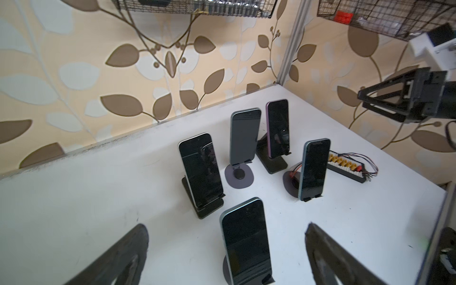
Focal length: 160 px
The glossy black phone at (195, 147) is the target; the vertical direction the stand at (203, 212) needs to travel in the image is up.
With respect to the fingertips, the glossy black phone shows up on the left side of the frame.
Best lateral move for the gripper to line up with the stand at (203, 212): left.
